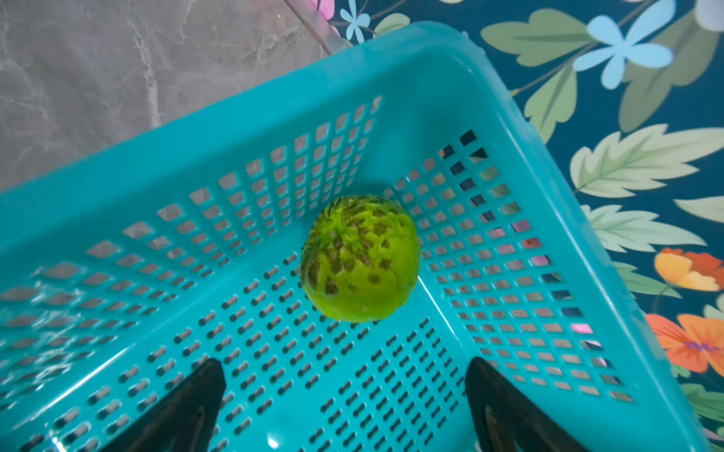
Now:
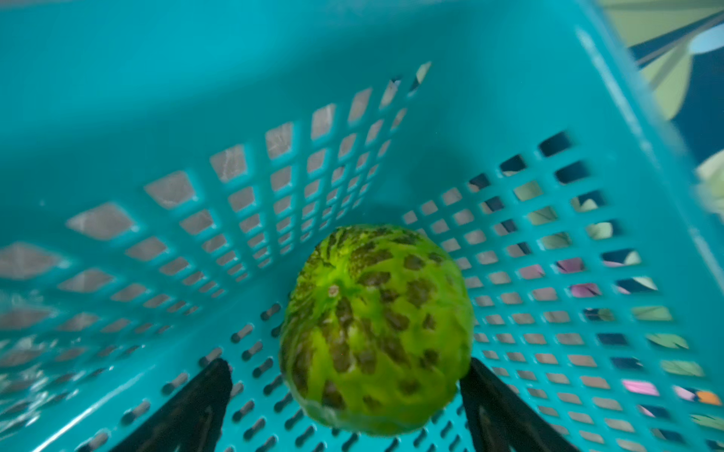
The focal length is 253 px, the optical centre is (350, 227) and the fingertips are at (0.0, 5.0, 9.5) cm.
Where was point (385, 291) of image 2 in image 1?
[361, 228]
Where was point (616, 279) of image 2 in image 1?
[510, 223]
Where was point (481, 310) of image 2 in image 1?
[440, 257]
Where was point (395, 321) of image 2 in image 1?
[366, 244]
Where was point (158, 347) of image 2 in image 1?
[220, 276]
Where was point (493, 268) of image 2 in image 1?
[444, 224]
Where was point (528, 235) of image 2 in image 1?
[461, 198]
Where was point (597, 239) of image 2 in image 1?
[497, 197]
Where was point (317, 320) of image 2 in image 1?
[322, 248]
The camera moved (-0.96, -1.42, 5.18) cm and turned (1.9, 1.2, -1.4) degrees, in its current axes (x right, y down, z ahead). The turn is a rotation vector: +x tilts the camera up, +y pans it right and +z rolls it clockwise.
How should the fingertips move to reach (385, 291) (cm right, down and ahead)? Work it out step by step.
Same point in image 1: (361, 228)
Lens distortion: small
Corrected for the turn = (361, 228) rotated by (-1.9, -1.2, 1.4) degrees = (356, 237)
Disparity in y = 237 - 291 = -54 px
Pixels from centre = 237 - 227 = 10 px
Depth = (focal length * move down - pixels from centre * move ahead) / disparity = (253 * (-1.42) - 10 * 5.18) / (-54) = (-359.26 - 51.8) / (-54) = -411.06 / (-54) = 7.6 cm
Right of the camera = (x - centre x) * depth / focal length = (385 - 350) * 7.6 / 253 = 1.1 cm
Down from the camera = (y - centre y) * depth / focal length = (291 - 227) * 7.6 / 253 = 1.9 cm
Offset = (right, down, depth) - fingertips = (1.1, 1.9, 7.6) - (0.0, 5.0, 9.5) = (1.1, -3.1, -1.9) cm
Between the fingers? no
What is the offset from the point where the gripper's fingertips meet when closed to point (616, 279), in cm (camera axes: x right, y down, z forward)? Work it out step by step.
Same point in image 1: (510, 223)
Lens distortion: small
Corrected for the turn = (510, 223) rotated by (-1.9, -1.2, 1.4) degrees = (503, 235)
Disparity in x = 503 - 616 = -113 px
Pixels from centre = 503 - 350 = 153 px
Depth = (focal length * move right - pixels from centre * move ahead) / disparity = (253 * (-0.96) - 153 * 5.18) / (-113) = (-242.88 - 792.54) / (-113) = -1035.42 / (-113) = 9.2 cm
Right of the camera = (x - centre x) * depth / focal length = (616 - 350) * 9.2 / 253 = 9.7 cm
Down from the camera = (y - centre y) * depth / focal length = (279 - 227) * 9.2 / 253 = 1.9 cm
Offset = (right, down, depth) - fingertips = (9.7, 1.9, 9.2) - (0.0, 5.0, 9.5) = (9.7, -3.1, -0.3) cm
Between the fingers? no
